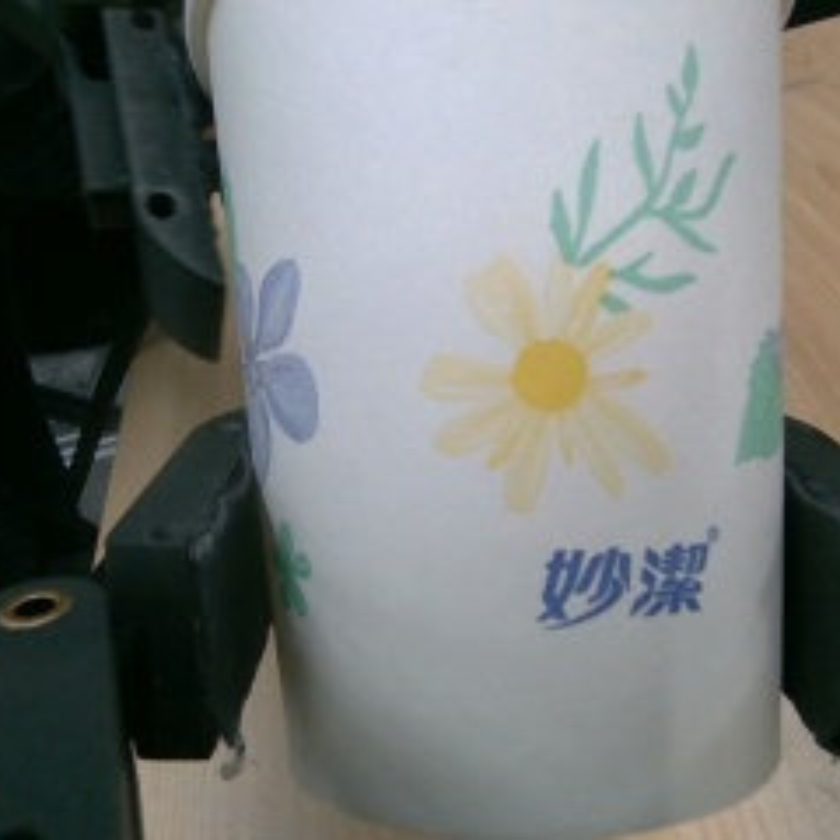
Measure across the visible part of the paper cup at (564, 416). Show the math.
Real size ≈ 5.1 cm
Endpoints: (250, 419), (778, 415)
Size in pixels = √((778 − 250)² + (419 − 415)²) = 528 px
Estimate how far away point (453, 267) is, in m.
0.06
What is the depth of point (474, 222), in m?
0.06
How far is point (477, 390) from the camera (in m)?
0.06
